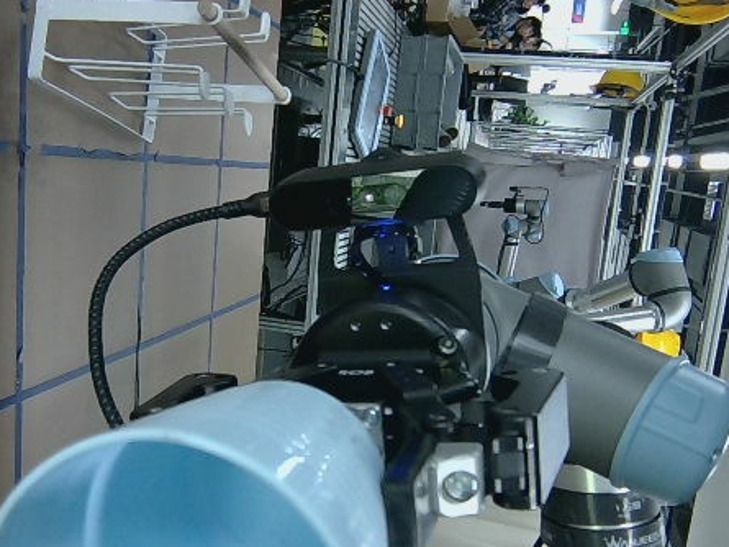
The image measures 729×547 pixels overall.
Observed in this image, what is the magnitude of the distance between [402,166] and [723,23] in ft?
6.168

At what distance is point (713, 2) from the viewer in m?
1.816

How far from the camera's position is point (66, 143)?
2.464 ft

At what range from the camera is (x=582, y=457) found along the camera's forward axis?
0.402 metres

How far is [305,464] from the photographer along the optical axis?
0.460 ft

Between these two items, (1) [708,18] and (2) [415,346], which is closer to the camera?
(2) [415,346]

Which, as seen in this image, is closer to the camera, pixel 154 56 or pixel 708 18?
pixel 154 56

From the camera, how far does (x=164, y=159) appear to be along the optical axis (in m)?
0.965

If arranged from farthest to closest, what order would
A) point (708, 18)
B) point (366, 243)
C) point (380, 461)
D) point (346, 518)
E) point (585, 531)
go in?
1. point (708, 18)
2. point (585, 531)
3. point (366, 243)
4. point (380, 461)
5. point (346, 518)

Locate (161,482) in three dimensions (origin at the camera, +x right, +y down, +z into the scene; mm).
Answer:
(-49, 51, 179)

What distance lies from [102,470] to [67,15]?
636mm

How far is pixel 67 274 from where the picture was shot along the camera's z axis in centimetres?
77.9

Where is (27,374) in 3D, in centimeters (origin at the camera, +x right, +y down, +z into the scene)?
(-33.4, 10.0, 72.9)

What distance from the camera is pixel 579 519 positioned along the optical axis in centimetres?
49.7

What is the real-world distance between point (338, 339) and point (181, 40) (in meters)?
0.735

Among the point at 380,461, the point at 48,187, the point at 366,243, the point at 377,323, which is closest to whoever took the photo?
the point at 380,461

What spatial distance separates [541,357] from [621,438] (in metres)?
0.055

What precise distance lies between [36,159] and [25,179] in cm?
2.5

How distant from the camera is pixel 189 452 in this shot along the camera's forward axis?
0.612 ft

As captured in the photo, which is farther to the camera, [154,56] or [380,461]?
[154,56]

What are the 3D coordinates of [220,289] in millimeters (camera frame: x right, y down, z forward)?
(-230, 25, 1199)

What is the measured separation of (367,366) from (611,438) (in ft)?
0.560

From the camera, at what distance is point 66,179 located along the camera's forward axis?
0.758m
